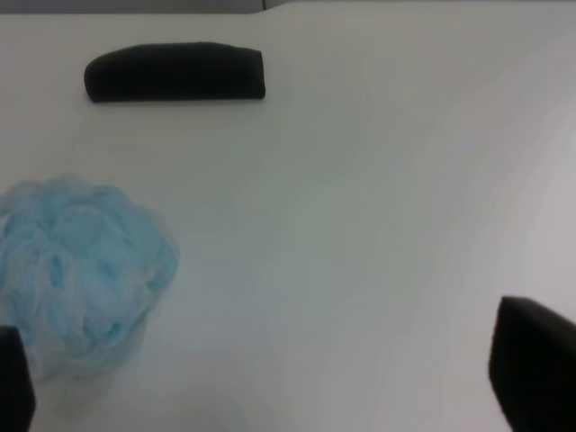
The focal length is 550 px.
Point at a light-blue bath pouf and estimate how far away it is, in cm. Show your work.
Position in the image: (88, 260)
Edge pixels: (89, 184), (89, 376)
Span in pixels = 376 − 184 = 192 px
Actual span ≈ 12.2 cm
Depth = focal length × actual span ÷ span in pixels = 550 × 12.2 ÷ 192 = 34.9 cm
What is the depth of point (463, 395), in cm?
36.7
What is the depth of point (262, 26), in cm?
59.7
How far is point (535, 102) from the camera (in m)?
0.513
